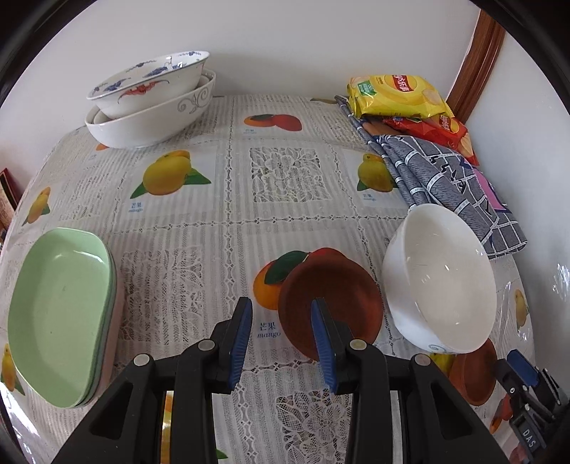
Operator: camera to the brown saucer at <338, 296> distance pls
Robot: 14.2 cm
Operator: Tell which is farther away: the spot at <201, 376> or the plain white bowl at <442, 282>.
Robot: the plain white bowl at <442, 282>
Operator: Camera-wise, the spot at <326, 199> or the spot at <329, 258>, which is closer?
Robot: the spot at <329, 258>
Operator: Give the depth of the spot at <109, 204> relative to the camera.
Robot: 18.0 cm
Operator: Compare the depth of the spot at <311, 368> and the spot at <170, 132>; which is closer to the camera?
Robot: the spot at <311, 368>
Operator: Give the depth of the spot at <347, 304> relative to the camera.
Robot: 14.0 cm
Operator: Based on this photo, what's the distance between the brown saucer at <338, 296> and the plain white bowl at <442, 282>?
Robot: 12.3 cm
